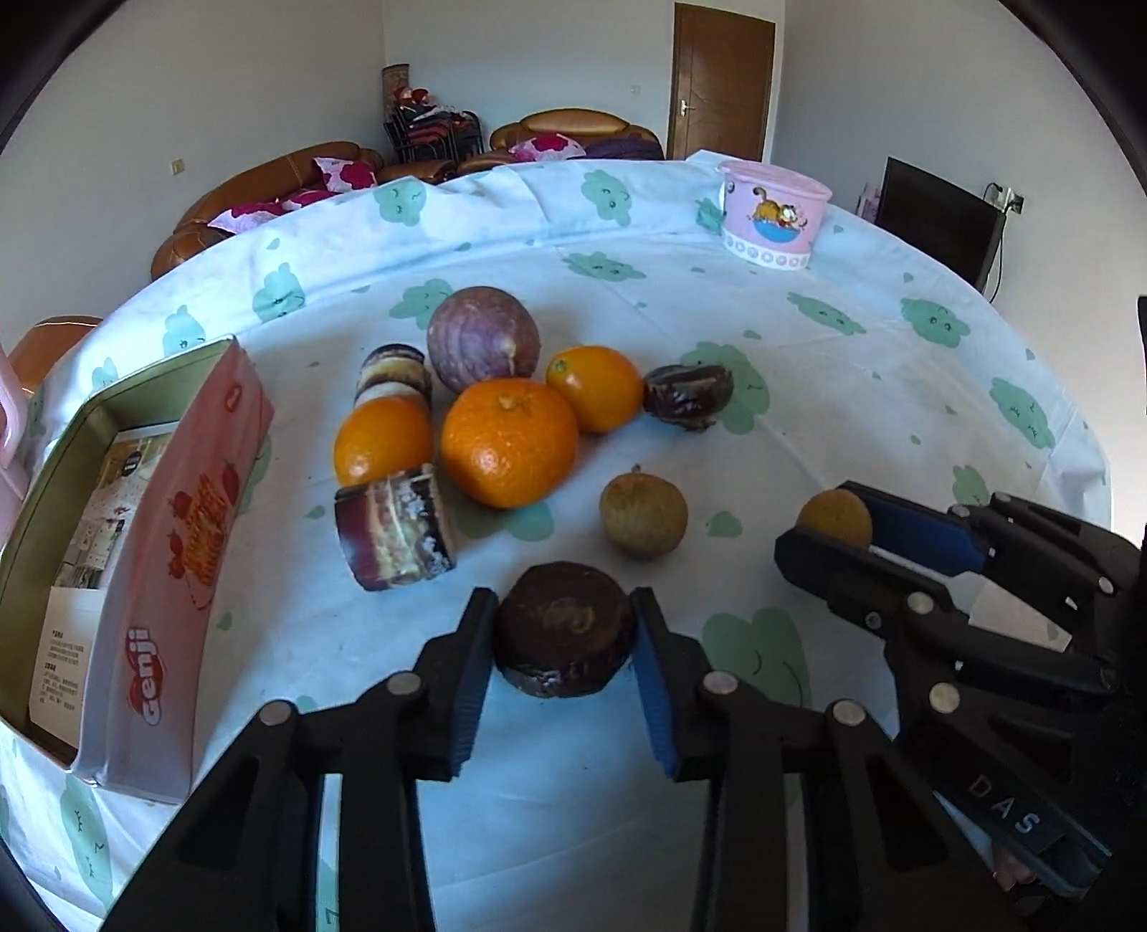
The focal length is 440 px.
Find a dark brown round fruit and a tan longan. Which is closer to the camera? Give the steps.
Dark brown round fruit: pixel (563, 624), depth ≈ 10.1 cm
Tan longan: pixel (643, 509), depth ≈ 12.6 cm
Depths: 10.1 < 12.6
Closer: dark brown round fruit
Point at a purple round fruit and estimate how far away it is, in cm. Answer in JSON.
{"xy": [482, 338], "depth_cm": 15.5}
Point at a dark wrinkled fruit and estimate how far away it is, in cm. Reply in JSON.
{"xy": [687, 396], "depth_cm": 15.4}
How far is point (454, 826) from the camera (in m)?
0.09
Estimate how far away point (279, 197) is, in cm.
169.6
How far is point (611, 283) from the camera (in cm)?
26.3
